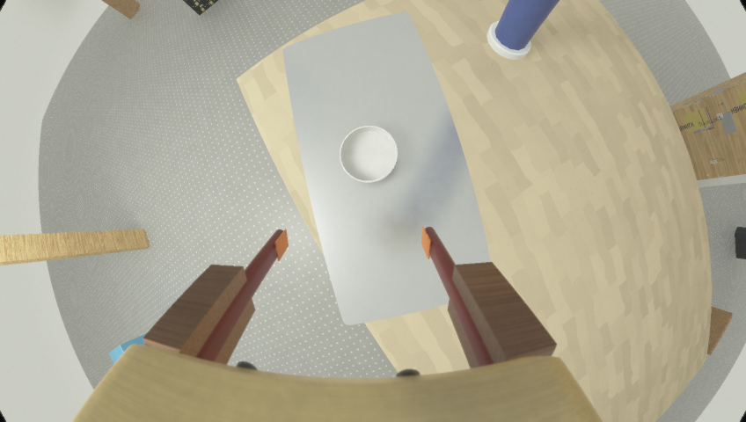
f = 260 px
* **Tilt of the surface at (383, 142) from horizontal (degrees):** 0°
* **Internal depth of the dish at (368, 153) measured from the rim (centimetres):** 2 centimeters
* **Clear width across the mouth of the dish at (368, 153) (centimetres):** 9 centimeters
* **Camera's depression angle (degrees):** 84°
